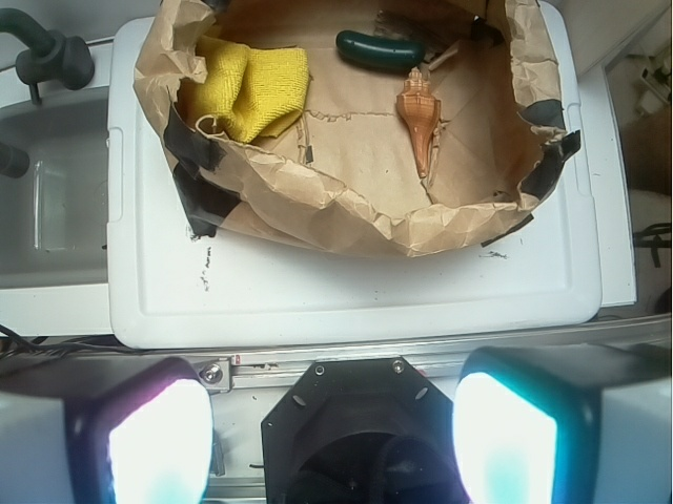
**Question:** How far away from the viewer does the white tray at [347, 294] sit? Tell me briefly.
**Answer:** From the lens, the white tray at [347, 294] is about 28.8 centimeters away.

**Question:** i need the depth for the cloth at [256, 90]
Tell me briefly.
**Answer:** The cloth at [256, 90] lies at roughly 26.4 centimeters from the camera.

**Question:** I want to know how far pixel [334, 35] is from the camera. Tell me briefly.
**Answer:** The distance between the lens and pixel [334, 35] is 28.4 centimeters.

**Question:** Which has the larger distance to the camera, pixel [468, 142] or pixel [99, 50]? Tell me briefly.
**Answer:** Comparing how far pixel [468, 142] and pixel [99, 50] are from the camera, the farther is pixel [99, 50].

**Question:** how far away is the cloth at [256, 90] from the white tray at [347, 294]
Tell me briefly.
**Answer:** Between the white tray at [347, 294] and the cloth at [256, 90], the distance is 17.7 centimeters.

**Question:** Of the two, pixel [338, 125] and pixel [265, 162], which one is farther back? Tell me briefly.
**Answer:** Of pixel [338, 125] and pixel [265, 162], the camera is farther from pixel [338, 125].

